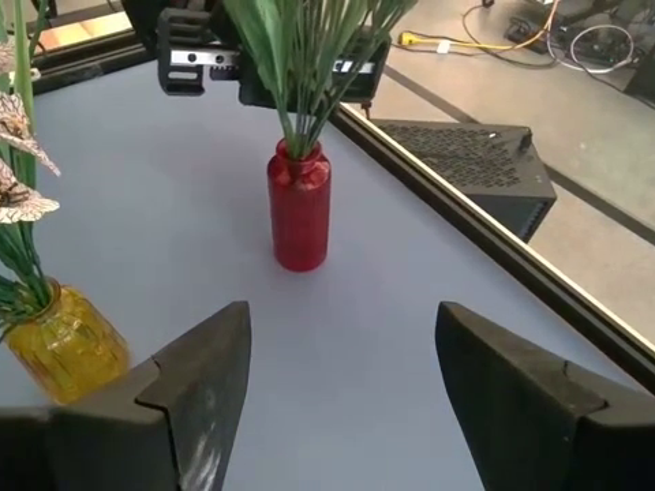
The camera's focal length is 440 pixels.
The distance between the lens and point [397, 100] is 228.2 centimetres.
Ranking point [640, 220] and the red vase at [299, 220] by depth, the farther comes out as point [640, 220].
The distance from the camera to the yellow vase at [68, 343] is 28.8 centimetres.
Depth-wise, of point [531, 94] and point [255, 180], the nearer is point [255, 180].
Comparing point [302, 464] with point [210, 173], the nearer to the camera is point [302, 464].
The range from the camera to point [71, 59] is 63.2 centimetres.
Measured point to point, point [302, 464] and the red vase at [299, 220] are 18.6 centimetres apart.
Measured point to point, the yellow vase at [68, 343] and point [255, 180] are 27.7 centimetres apart.
